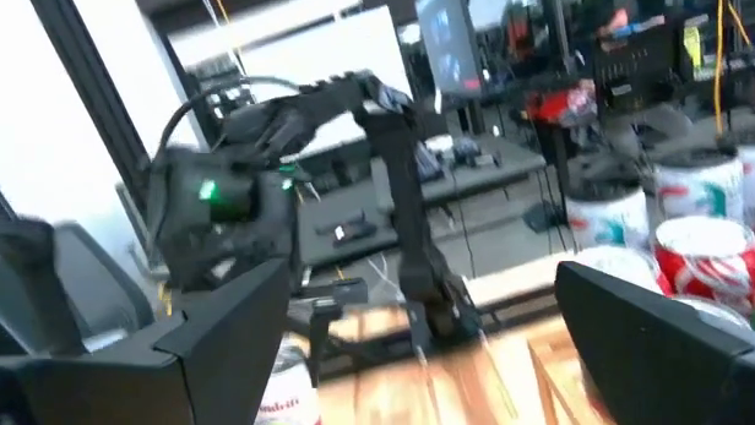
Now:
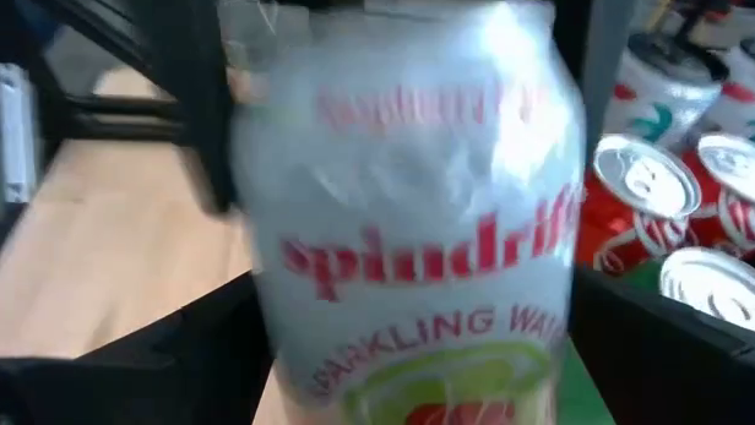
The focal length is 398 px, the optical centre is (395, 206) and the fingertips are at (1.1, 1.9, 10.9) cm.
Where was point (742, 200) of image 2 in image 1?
[702, 259]
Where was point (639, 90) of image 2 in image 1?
[586, 218]
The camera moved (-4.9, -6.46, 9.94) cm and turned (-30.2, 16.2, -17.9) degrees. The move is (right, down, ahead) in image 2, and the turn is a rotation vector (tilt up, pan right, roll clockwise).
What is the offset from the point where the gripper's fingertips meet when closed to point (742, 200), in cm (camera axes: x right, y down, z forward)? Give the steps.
In image 1: (702, 259)
Lens distortion: small
Without the rotation = (702, 259) rotated by (30.2, -16.2, 17.9) degrees = (559, 118)
Parallax in x = 559 - 742 = -183 px
Pixels from centre = 559 - 395 = 164 px
Depth = (focal length · move right - pixels from centre · move ahead) / parallax = (398 · (-4.9) - 164 · 9.94) / (-183) = (-1950.2 - 1630.16) / (-183) = -3580.36 / (-183) = 19.6 cm
Right of the camera ≈ 17.3 cm
Down from the camera ≈ -0.3 cm
From the fingertips = (right, down, depth) - fingertips = (17.3, -0.3, 19.6) - (1.1, 1.9, 10.9) = (16.2, -2.2, 8.7) cm
Between the fingers? no
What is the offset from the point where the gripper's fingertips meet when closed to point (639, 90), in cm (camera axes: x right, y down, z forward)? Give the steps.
In image 1: (586, 218)
Lens distortion: small
Without the rotation = (586, 218) rotated by (30.2, -16.2, 17.9) degrees = (492, 47)
Parallax in x = 492 - 639 = -147 px
Pixels from centre = 492 - 395 = 97 px
Depth = (focal length · move right - pixels from centre · move ahead) / parallax = (398 · (-4.9) - 97 · 9.94) / (-147) = (-1950.2 - 964.18) / (-147) = -2914.38 / (-147) = 19.8 cm
Right of the camera ≈ 12.3 cm
Down from the camera ≈ -5.9 cm
From the fingertips = (right, down, depth) - fingertips = (12.3, -5.9, 19.8) - (1.1, 1.9, 10.9) = (11.2, -7.8, 8.9) cm
Between the fingers? no
